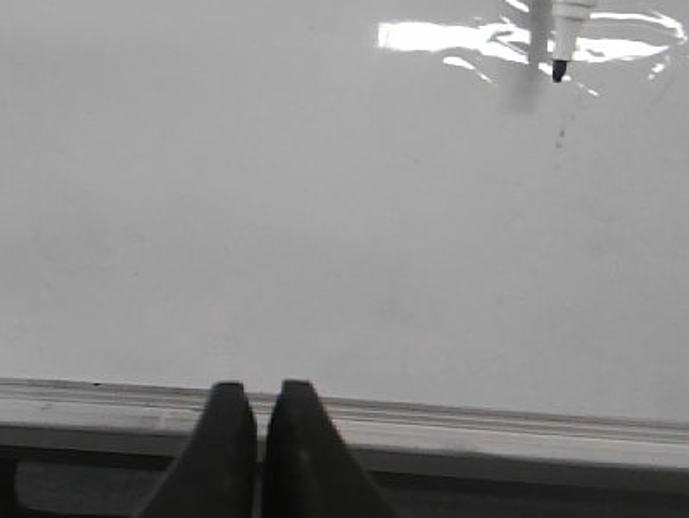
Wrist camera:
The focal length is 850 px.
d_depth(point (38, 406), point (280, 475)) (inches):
9.5
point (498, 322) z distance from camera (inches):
13.1
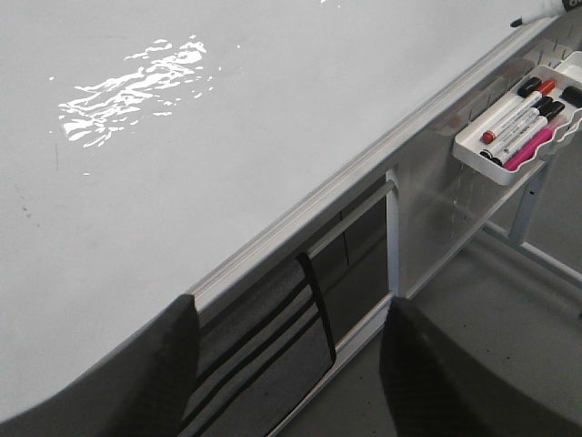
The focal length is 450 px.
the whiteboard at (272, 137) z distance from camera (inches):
13.5
